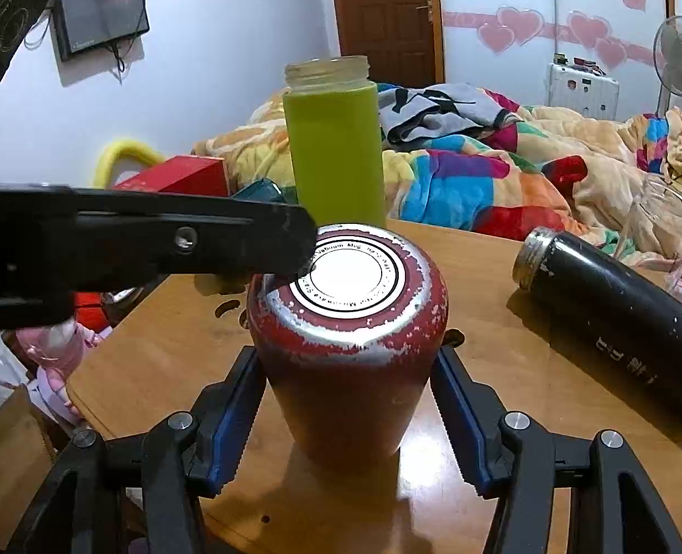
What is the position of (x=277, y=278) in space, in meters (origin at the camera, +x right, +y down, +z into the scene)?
(-0.019, 0.000, 0.099)

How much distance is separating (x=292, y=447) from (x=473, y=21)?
2219 mm

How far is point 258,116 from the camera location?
94.0cm

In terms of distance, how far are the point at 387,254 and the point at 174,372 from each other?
209 mm

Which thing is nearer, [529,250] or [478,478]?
[478,478]

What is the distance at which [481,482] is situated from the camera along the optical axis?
63 millimetres

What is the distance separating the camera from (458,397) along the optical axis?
8.8 cm

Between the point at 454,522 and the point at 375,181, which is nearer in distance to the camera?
the point at 454,522

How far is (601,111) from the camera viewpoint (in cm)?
115.0

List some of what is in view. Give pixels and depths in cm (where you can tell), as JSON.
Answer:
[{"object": "clear glass jar", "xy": [667, 235]}, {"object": "red cup", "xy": [347, 345], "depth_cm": 8.3}, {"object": "round wooden table", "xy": [628, 492]}]

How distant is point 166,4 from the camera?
103.1 cm

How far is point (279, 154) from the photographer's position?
1.956ft

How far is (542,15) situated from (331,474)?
7.411 ft

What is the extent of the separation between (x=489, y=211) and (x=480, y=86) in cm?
176.4

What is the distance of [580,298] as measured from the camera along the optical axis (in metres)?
0.192

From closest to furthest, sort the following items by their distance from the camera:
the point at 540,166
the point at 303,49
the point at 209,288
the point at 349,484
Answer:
the point at 349,484, the point at 209,288, the point at 540,166, the point at 303,49

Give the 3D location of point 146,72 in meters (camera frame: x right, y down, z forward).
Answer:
(-0.837, -0.868, 1.096)

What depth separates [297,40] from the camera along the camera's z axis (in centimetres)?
200.2
